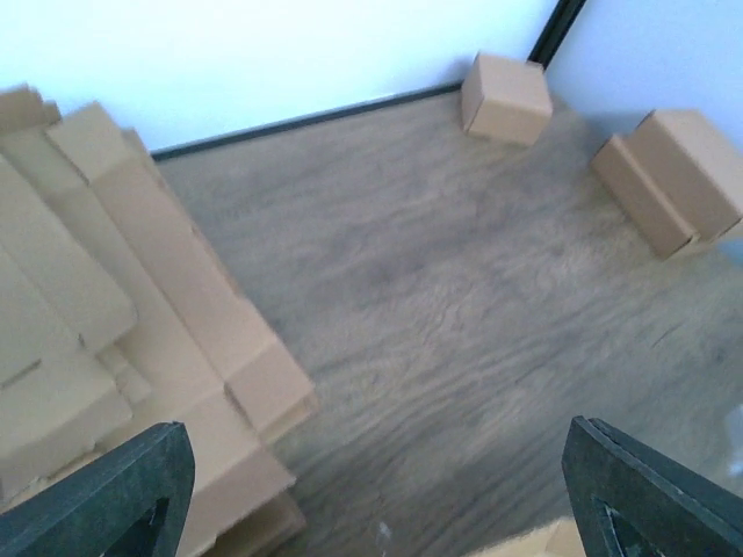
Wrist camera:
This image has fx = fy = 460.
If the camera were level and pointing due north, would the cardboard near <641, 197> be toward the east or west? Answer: east
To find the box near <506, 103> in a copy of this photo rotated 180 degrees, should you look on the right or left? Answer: left
